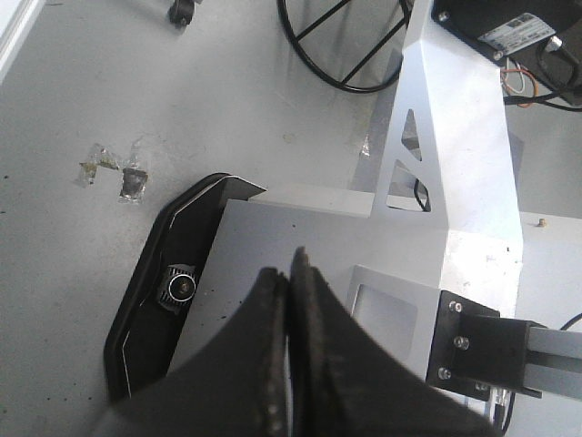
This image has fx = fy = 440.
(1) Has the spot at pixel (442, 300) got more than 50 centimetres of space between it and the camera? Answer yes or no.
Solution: No.
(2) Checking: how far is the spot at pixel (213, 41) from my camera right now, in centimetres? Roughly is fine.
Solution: 113 centimetres.
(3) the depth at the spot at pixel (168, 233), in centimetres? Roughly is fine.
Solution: 98 centimetres.
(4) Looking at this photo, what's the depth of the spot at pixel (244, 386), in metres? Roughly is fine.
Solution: 0.06 metres.
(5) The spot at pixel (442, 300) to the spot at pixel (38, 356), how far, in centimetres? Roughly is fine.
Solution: 83 centimetres.
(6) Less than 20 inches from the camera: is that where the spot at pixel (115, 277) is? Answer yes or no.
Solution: No.
